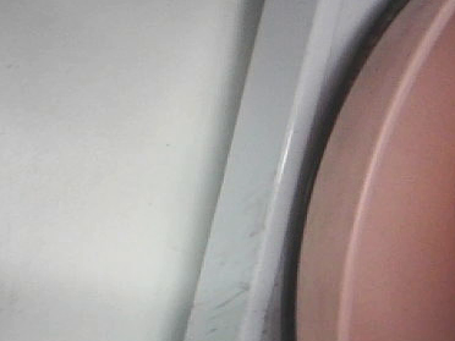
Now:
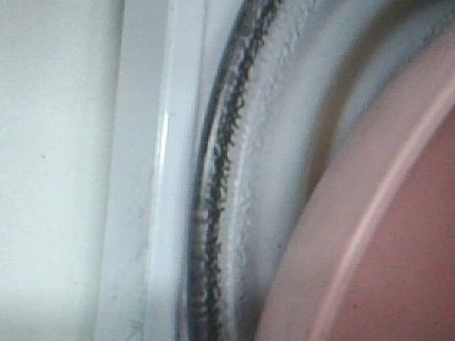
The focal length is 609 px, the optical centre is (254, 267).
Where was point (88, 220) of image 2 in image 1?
[191, 200]
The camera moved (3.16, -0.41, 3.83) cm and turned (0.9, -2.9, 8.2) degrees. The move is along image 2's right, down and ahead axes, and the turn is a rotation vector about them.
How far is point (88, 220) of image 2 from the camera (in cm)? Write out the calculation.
Same point in image 1: (191, 200)
Lens distortion: small
Without the rotation = (191, 200) rotated by (-0.9, 2.9, -8.2) degrees = (214, 217)
Shift in x = 214 - 88 = 126 px
Pixels from centre = 214 - 254 = -40 px
Depth = (focal length * move right - pixels from centre * move ahead) / shift = (609 * 3.16 - (-40) * 3.83) / 126 = (1924.44 - (-153.2)) / 126 = 2077.64 / 126 = 16.5 cm
